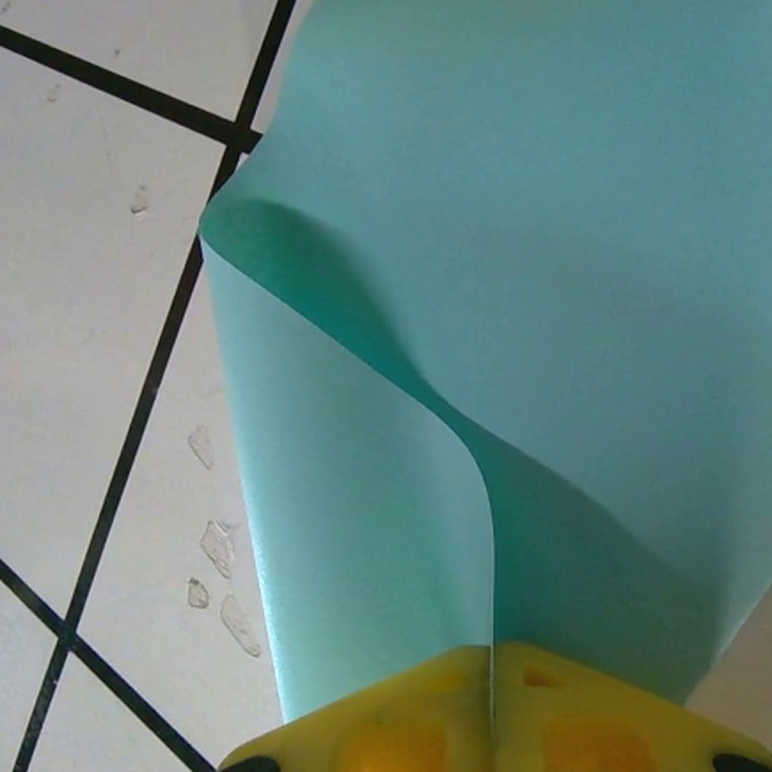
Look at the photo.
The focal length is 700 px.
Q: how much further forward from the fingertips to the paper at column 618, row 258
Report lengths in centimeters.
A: 2.0
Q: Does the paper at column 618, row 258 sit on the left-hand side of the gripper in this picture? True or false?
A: False
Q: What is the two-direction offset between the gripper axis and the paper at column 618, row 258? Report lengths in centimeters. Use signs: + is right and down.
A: [1.6, -5.2]
